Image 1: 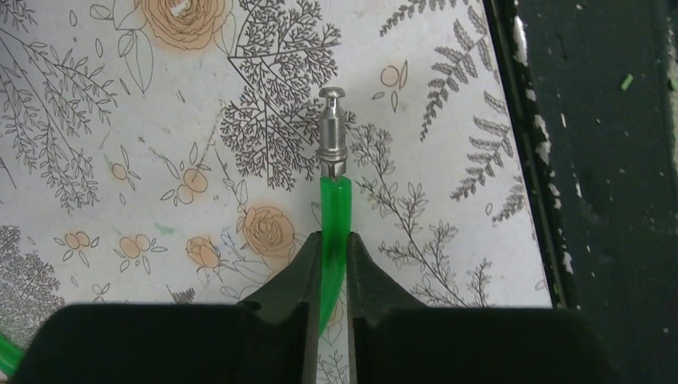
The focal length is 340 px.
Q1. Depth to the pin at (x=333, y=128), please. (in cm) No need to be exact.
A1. ~14 centimeters

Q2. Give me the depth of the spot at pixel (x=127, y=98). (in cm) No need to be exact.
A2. ~16 centimeters

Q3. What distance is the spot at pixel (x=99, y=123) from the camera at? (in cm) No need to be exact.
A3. ~16 centimeters

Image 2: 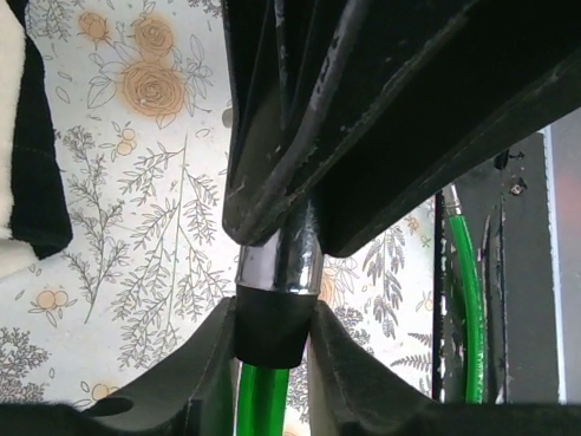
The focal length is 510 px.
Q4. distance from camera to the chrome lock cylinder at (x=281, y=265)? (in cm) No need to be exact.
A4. ~12 centimeters

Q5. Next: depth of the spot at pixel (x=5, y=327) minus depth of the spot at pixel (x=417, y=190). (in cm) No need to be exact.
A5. ~16 centimeters

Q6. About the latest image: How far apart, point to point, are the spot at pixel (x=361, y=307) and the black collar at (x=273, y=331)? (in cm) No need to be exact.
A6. ~25 centimeters

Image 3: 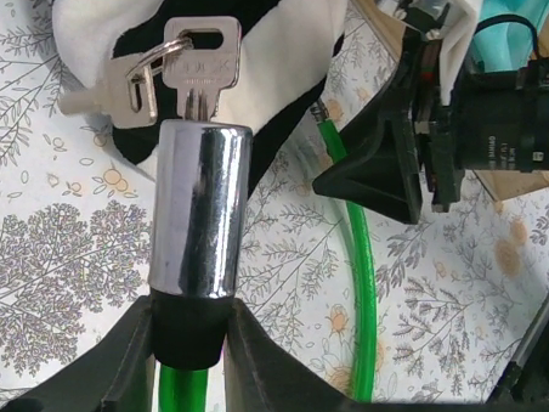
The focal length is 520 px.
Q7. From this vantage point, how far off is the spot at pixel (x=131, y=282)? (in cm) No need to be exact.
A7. ~30 centimeters

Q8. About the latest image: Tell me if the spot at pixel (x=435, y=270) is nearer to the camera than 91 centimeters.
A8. yep

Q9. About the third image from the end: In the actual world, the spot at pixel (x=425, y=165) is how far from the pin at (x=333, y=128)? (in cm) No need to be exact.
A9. ~4 centimeters

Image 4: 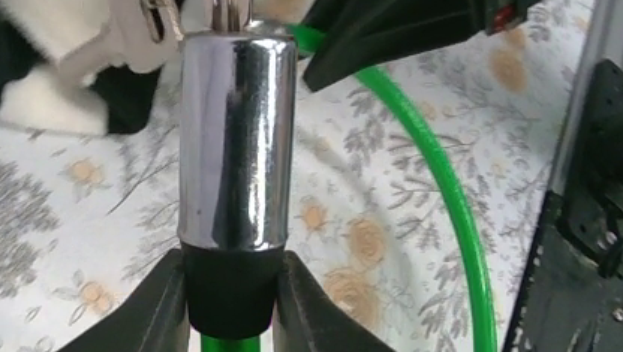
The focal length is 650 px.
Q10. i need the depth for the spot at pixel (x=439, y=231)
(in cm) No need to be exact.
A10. ~43 centimeters

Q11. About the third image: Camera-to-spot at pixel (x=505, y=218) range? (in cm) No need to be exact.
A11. ~57 centimeters

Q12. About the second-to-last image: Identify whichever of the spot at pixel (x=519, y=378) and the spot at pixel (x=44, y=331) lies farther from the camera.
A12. the spot at pixel (x=519, y=378)

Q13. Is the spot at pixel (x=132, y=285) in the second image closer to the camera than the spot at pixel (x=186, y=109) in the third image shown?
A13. nope

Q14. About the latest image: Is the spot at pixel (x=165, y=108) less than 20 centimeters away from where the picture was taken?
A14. nope

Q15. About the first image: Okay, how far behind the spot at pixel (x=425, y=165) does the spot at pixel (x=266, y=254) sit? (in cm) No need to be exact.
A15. ~3 centimeters

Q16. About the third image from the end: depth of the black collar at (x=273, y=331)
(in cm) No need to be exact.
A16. ~12 centimeters

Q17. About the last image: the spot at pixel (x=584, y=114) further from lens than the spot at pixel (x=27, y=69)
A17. yep

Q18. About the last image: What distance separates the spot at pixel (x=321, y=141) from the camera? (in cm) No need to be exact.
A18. ~40 centimeters

